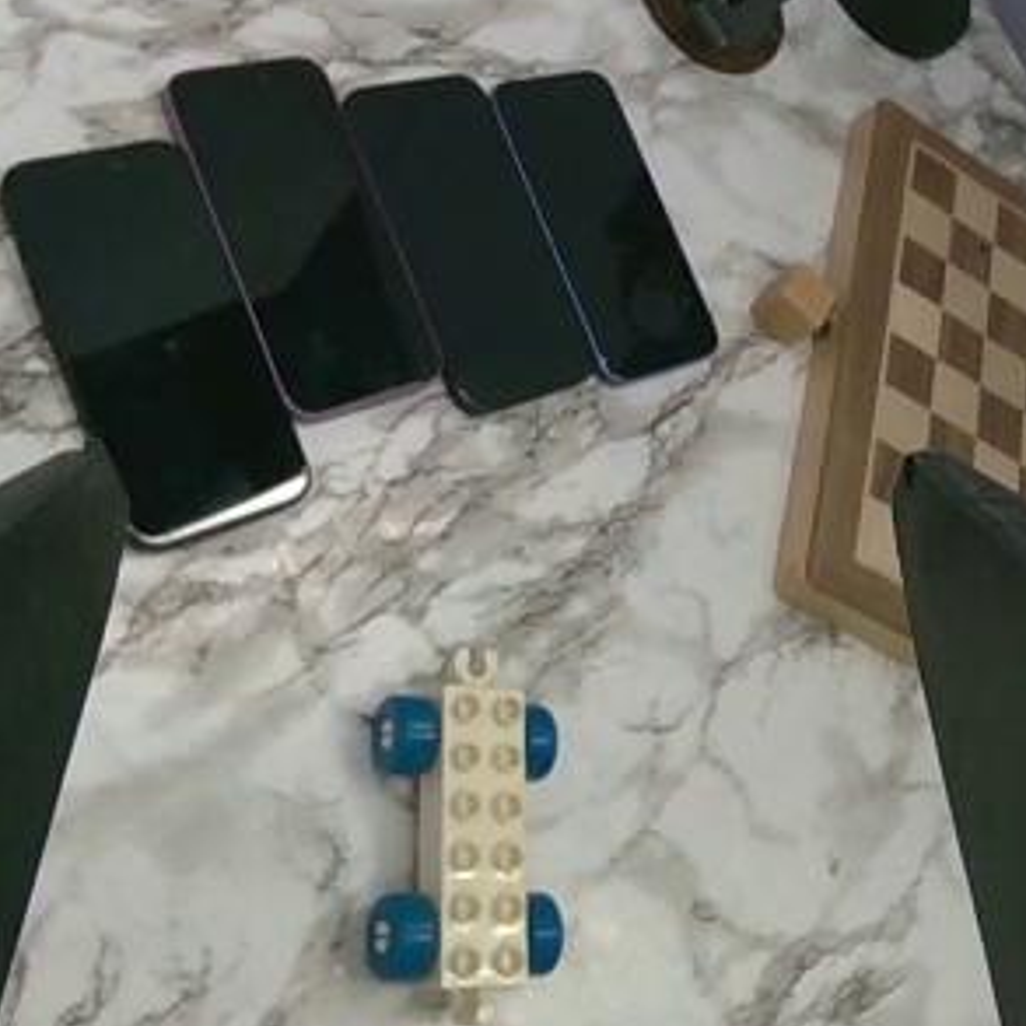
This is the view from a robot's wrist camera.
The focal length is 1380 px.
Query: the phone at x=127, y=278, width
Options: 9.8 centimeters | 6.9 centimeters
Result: 6.9 centimeters
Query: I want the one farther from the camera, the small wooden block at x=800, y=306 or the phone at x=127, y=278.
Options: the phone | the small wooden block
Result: the small wooden block
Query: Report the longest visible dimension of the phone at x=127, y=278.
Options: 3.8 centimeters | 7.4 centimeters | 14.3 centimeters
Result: 14.3 centimeters
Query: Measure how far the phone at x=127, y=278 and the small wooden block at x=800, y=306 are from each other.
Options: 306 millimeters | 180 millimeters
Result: 306 millimeters
